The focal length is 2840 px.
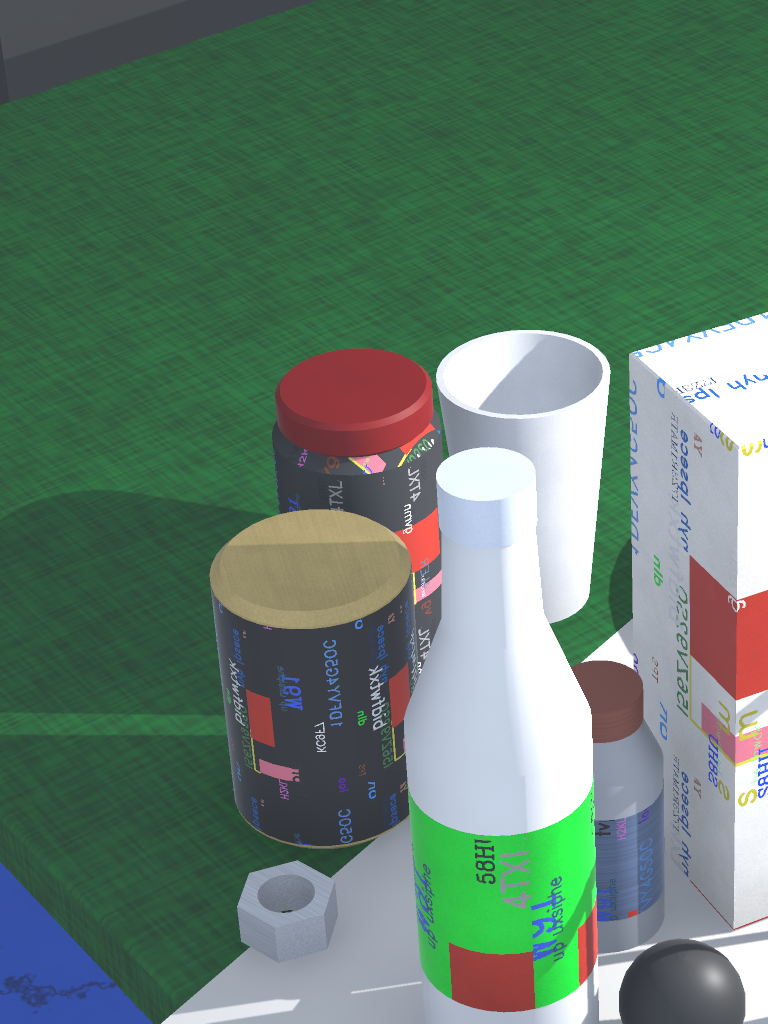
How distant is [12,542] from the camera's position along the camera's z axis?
1.260 m

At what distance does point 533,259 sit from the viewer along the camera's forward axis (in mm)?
1451

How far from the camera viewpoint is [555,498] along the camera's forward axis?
1.144 metres

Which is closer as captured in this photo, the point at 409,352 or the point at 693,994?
the point at 693,994

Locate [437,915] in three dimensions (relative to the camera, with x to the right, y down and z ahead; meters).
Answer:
(0.017, 0.131, 0.925)

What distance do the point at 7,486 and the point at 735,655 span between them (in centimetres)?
45.6

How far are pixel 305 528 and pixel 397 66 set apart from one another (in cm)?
65.9

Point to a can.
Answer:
(317, 675)

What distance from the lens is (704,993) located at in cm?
94.0

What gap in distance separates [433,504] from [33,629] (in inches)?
7.99

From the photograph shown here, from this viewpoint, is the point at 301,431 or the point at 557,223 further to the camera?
the point at 557,223

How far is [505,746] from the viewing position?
0.878 meters

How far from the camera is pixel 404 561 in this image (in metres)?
1.036

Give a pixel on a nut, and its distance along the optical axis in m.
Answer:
(290,926), 1.012 m

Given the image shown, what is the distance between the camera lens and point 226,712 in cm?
106.3

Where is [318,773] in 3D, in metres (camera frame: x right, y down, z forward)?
(-0.024, 0.096, 1.046)

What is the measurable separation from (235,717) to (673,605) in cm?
17.5

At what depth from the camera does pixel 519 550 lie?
2.810ft

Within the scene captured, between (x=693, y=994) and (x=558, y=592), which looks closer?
(x=693, y=994)
